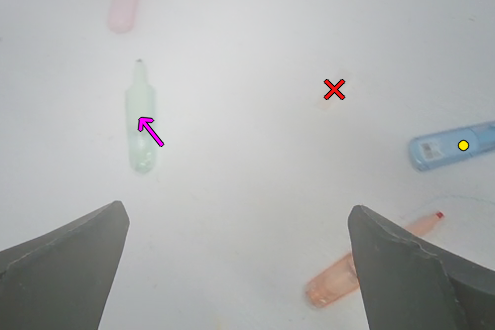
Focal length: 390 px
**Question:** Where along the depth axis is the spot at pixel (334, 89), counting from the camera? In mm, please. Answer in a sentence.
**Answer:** The distance from the camera to the spot at pixel (334, 89) is 342mm.

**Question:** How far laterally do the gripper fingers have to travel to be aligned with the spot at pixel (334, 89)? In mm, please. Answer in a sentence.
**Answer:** The off-center distance of the spot at pixel (334, 89) from the gripper centerline is 77mm right.

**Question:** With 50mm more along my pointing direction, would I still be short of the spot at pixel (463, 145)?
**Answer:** Yes.

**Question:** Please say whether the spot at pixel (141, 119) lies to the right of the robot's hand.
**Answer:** No.

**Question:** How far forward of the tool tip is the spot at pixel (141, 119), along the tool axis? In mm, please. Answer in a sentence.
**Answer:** The along-axis distance from the fingertips to the spot at pixel (141, 119) works out to 177mm.

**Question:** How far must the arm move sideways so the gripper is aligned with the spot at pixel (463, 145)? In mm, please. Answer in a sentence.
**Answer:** For the fingers to line up with the spot at pixel (463, 145), the hand should shift 166mm right.

